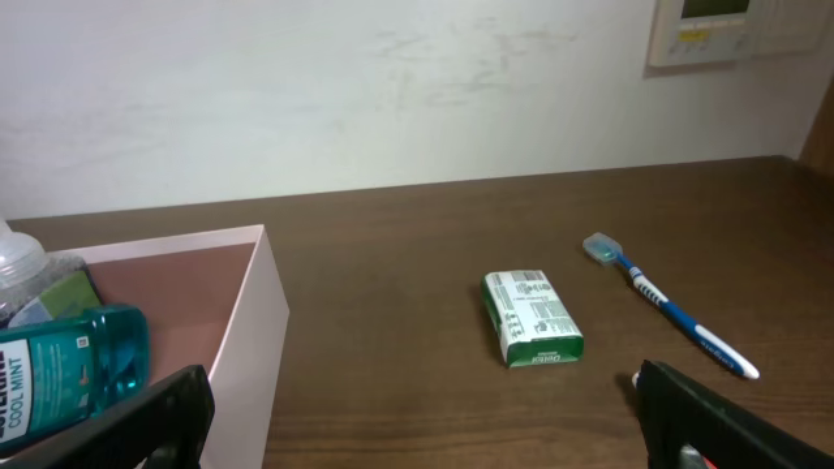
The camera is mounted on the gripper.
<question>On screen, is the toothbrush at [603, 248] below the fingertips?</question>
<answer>no</answer>
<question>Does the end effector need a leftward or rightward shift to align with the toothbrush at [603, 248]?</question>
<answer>right</answer>
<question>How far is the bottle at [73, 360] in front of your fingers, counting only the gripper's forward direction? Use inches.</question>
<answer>5.3 inches</answer>
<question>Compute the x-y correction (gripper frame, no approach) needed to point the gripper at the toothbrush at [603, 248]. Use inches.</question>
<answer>right by 7.4 inches, down by 4.6 inches</answer>
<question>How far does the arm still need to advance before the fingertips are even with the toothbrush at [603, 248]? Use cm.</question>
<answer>30.7 centimeters</answer>
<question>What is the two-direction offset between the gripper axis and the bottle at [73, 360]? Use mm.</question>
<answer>left by 217 millimeters, down by 113 millimeters</answer>
